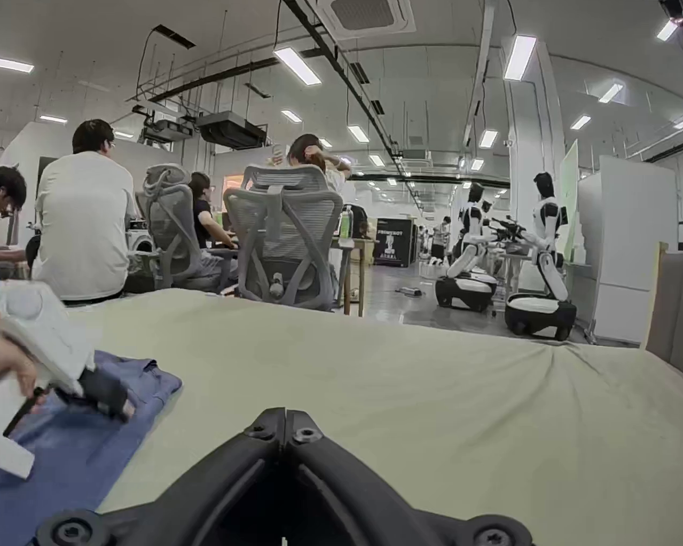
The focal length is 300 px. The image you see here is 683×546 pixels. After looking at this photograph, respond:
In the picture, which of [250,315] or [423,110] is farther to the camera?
[423,110]

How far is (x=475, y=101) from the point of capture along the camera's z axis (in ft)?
18.97

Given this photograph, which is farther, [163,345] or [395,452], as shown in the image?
[163,345]

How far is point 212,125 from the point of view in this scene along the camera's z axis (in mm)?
5974

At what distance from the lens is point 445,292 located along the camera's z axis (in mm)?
3611

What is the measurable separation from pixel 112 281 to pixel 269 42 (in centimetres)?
607.1

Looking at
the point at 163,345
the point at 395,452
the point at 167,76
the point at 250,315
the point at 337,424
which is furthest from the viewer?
the point at 167,76

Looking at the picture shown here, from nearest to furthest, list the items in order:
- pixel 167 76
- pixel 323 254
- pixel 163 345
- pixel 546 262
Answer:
pixel 163 345, pixel 323 254, pixel 546 262, pixel 167 76

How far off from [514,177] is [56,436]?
6.57 meters

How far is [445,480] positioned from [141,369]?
517 mm

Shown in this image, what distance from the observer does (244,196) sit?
46.21 inches

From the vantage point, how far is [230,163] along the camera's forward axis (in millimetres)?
7285

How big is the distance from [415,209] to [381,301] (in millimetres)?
4615

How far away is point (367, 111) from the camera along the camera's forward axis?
6.23 m

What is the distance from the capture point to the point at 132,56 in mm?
4623

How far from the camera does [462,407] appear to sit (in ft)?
1.55

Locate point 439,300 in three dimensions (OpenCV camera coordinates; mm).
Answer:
(1221, 335, 3662)

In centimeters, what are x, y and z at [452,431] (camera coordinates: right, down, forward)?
(17.2, 23.1, 40.0)

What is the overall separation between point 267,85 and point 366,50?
2547 millimetres

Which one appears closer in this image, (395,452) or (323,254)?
(395,452)

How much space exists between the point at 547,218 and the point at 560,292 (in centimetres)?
71.6

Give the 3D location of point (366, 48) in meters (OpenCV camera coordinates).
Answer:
(0.728, -4.868, 5.500)

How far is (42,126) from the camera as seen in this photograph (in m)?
3.68
